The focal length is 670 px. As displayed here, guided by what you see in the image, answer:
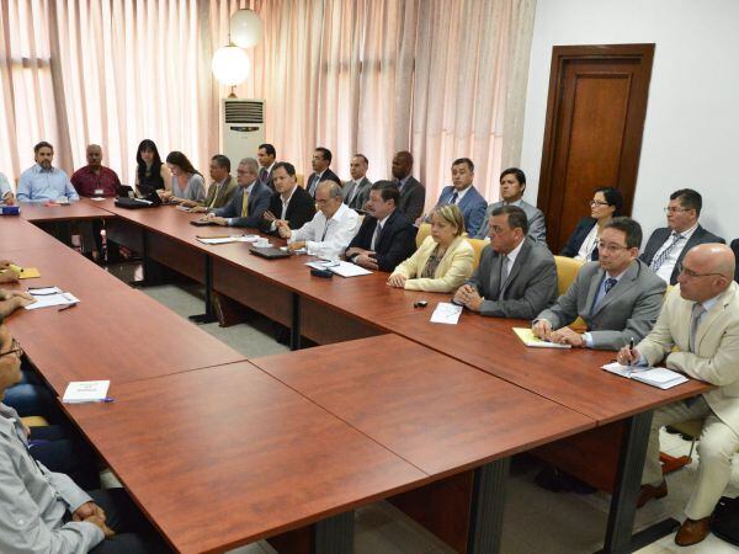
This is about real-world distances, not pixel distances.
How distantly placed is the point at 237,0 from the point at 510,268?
6.94 m

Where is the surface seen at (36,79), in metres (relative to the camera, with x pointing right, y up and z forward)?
(-4.02, 2.39, 7.90)

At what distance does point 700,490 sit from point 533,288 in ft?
4.19

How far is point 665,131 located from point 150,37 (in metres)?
6.46

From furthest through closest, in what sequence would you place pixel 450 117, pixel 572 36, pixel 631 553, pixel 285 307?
pixel 450 117, pixel 572 36, pixel 285 307, pixel 631 553

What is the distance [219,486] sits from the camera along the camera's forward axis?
183 cm

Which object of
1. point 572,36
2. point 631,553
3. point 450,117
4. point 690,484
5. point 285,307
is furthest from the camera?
point 450,117

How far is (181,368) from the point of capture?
8.82 ft

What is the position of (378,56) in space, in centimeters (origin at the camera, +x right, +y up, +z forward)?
(10, 249, 750)

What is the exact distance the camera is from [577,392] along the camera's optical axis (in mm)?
2628

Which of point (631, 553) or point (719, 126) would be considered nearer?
point (631, 553)

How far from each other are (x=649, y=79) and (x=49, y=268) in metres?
4.53

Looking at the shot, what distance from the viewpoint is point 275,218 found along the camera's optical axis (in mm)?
6053

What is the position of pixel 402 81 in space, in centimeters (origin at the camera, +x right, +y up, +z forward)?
(35, 208, 711)

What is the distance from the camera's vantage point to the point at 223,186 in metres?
7.03

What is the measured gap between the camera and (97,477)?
8.42ft

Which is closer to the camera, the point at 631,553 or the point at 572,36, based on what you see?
the point at 631,553

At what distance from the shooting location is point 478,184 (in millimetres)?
6496

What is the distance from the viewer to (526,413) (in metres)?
2.41

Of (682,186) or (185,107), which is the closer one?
(682,186)

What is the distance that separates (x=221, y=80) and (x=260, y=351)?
484 centimetres

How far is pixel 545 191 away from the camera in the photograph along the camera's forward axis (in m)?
6.01

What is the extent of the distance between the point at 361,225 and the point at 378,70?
3143 millimetres
